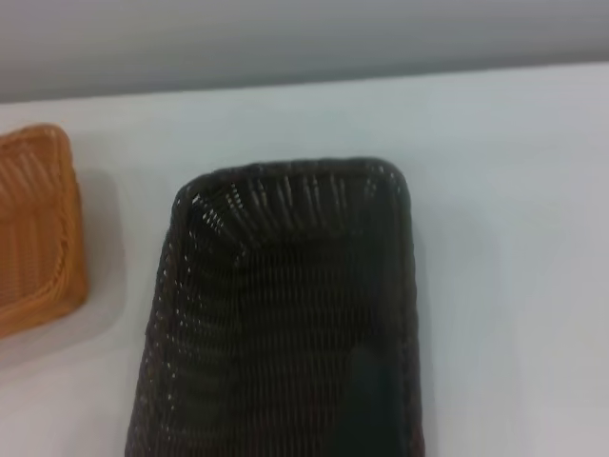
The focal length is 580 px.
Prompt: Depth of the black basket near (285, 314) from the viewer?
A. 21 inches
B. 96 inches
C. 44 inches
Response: A

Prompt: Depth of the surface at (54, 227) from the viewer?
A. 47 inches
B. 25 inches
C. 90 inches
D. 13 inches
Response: B

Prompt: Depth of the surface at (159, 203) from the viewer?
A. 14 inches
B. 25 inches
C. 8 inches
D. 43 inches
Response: B

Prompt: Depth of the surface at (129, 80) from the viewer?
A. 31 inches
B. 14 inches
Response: A

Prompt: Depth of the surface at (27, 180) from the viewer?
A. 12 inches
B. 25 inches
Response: B

